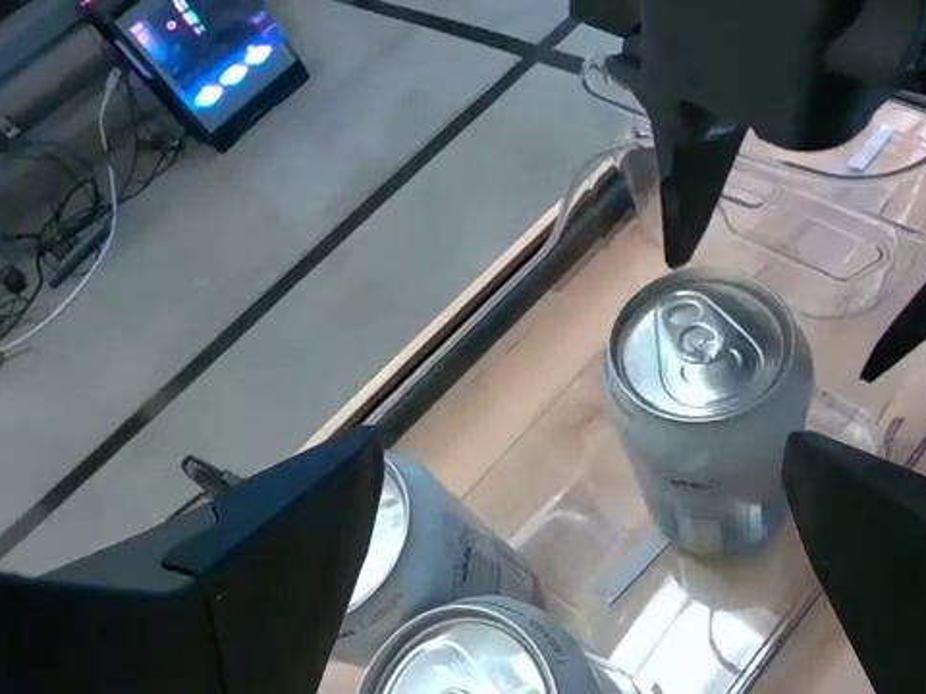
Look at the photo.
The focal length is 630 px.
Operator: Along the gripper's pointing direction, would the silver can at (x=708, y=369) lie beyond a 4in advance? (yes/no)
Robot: no
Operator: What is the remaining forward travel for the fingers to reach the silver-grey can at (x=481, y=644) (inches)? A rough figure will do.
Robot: Around 1in to go.
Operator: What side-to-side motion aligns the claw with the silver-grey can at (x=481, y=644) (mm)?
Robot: Best guess: 22mm left.
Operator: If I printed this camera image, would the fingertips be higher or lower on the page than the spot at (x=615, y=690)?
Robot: In the camera image, the fingertips appear higher than the spot at (x=615, y=690).
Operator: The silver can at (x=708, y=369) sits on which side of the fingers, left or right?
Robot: My answer: right.
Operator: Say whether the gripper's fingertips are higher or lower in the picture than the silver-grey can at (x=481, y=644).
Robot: In the picture, the gripper's fingertips appear higher than the silver-grey can at (x=481, y=644).
